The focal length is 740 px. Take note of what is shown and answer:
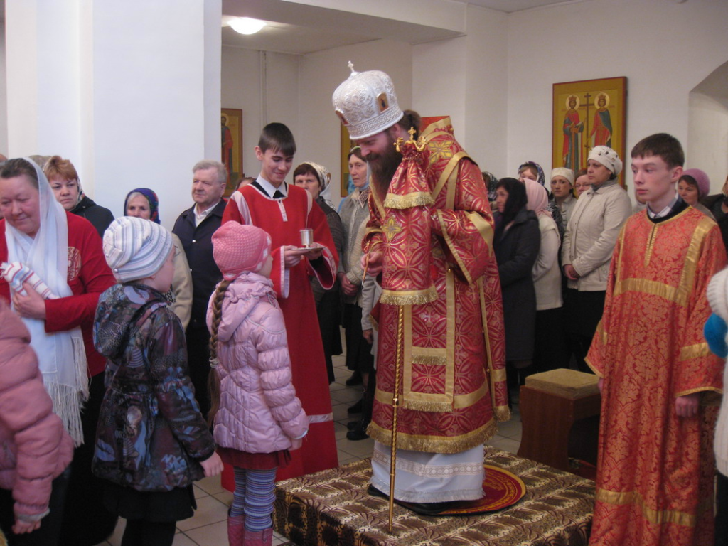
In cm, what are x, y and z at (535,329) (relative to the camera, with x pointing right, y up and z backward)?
(126, -41, -545)

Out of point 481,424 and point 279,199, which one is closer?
point 481,424

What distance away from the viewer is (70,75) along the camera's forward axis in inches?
174

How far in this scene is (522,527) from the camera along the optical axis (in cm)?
307

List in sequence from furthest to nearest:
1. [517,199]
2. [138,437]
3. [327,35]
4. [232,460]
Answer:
[327,35]
[517,199]
[232,460]
[138,437]

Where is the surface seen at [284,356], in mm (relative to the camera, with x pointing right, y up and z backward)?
(-296, -312, -2777)

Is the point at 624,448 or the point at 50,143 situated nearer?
the point at 624,448

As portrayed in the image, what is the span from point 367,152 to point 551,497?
1.79 m

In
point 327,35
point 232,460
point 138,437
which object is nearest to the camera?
point 138,437

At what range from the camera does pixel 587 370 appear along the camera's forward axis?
585 centimetres

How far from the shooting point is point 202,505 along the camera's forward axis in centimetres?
388

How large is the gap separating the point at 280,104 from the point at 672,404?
9.32 m

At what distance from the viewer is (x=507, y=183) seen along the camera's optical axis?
17.0ft

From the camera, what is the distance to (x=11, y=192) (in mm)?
2814

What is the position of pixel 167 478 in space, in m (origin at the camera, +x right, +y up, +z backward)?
(-0.63, -0.66, -2.39)

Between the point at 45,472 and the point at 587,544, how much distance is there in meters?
2.22

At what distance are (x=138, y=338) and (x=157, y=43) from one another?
8.76 ft

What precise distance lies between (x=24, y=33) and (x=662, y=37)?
18.2 ft

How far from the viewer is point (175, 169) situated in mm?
4598

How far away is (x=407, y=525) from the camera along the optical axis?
122 inches

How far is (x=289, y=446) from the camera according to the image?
287cm

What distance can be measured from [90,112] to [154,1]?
2.55ft

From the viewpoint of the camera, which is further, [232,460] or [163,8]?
[163,8]
